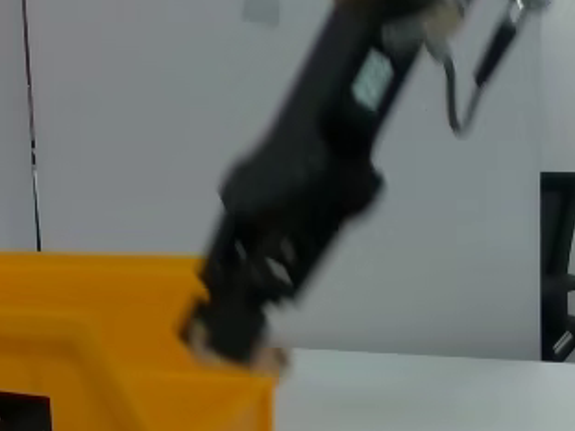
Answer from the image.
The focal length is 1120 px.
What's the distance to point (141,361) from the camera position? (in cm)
Estimated at 57.6 centimeters.

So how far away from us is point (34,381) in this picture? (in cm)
Roughly 45.3 centimeters.

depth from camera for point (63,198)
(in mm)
The depth is 912 millimeters.

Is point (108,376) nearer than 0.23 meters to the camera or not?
Nope

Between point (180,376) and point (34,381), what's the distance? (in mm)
127 millimeters

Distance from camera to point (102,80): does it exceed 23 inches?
Yep

